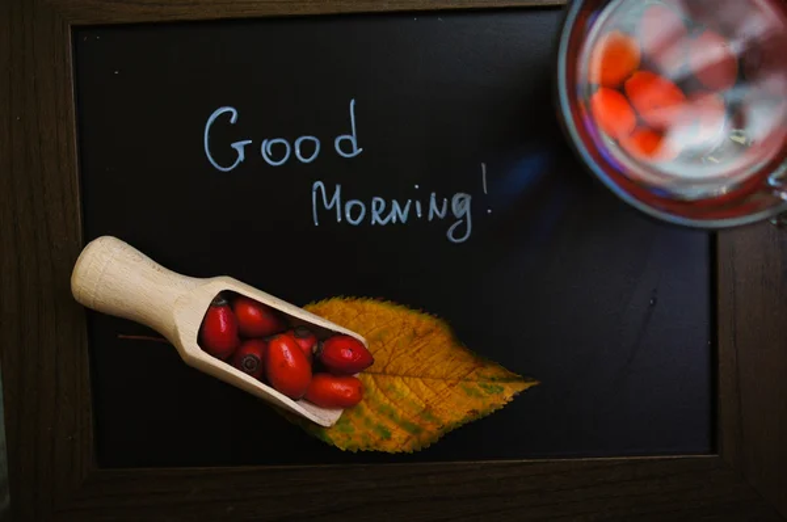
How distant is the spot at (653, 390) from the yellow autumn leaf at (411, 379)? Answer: 9 centimetres
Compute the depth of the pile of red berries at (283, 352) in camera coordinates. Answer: 30 centimetres
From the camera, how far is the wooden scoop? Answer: 30 centimetres
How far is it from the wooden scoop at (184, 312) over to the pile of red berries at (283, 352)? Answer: 4 centimetres
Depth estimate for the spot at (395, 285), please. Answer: 32 centimetres
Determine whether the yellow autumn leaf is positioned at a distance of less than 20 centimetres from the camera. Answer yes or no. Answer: No
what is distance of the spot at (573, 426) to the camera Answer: 32 centimetres
